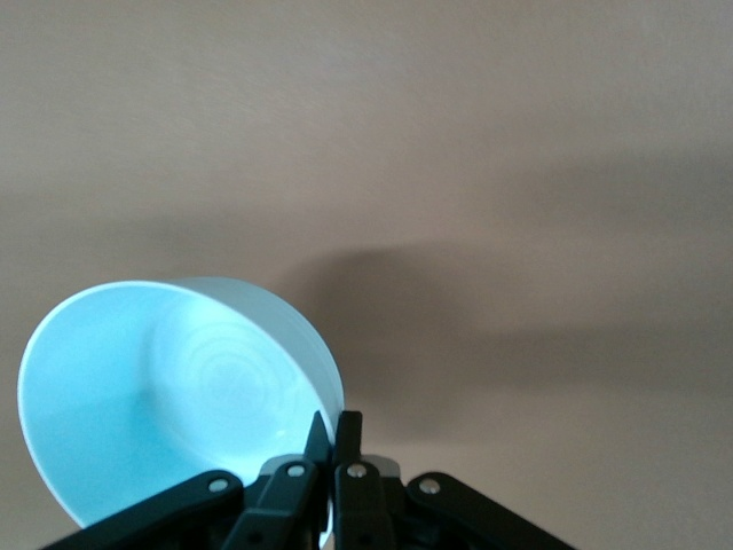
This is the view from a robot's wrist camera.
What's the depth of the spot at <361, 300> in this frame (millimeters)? 240 millimeters
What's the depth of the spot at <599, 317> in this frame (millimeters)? 217 millimeters
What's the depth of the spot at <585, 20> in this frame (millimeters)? 179 millimeters
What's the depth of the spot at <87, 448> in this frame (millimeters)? 167 millimeters
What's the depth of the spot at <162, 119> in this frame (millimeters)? 232 millimeters
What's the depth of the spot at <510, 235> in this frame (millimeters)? 213 millimeters
